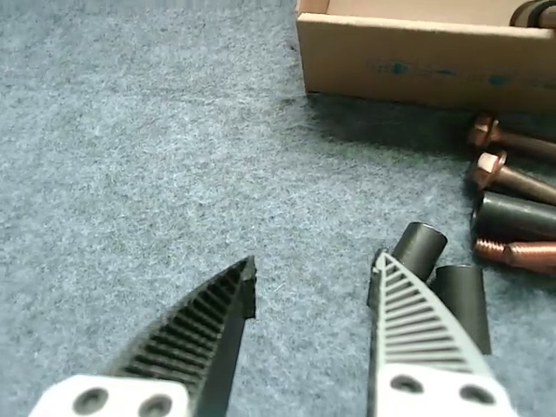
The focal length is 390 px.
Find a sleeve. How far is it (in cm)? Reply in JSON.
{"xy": [419, 248], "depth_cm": 16.2}
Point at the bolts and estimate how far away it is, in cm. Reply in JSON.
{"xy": [512, 178], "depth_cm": 17.1}
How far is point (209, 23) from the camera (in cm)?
24.2
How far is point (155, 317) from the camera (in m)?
0.19
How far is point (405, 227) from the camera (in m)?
0.18
